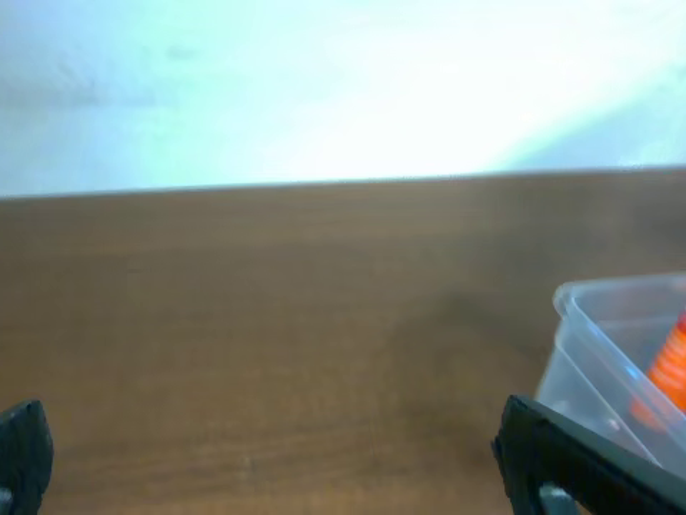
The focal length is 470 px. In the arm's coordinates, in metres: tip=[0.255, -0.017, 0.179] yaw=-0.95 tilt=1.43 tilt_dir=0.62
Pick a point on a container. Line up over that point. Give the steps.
Container: at (618, 312)
Where the gripper would land: below the image
Error right in the image ~ 0.224 m
Error up in the image ~ 0.173 m
Image right, in the arm's axes = (cos(yaw), sin(yaw)) = (cos(-0.95), sin(-0.95)) = (0.582, -0.813)
Image up, in the arm's axes = (-sin(yaw), cos(yaw)) = (0.813, 0.582)
Move = error right * image right + error up * image up = 0.224 * (0.582, -0.813) + 0.173 * (0.813, 0.582) = (0.271, -0.081) m
Goal = tip + move = (0.255, -0.017) + (0.271, -0.081) = (0.526, -0.098) m
Length of the move = sqrt(0.271**2 + (-0.081)**2) = 0.283 m
Lined up before moving (within 0.02 m)? 0.283 >= 0.02, so no
